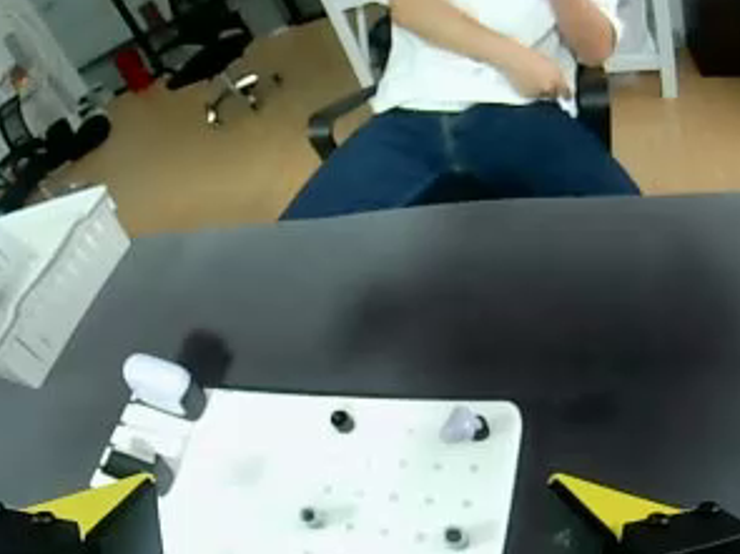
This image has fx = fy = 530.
The z-distance from the camera to the board located at 377,472 is 0.3 m.
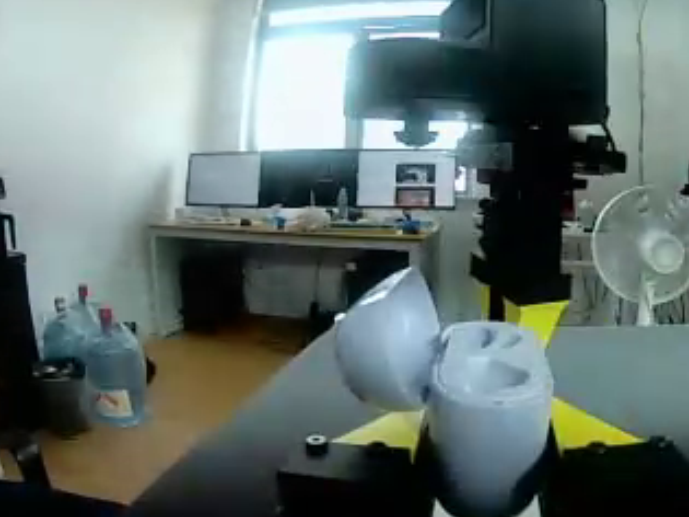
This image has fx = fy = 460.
The z-distance from the camera to the point at 372,347 is 0.1 m.
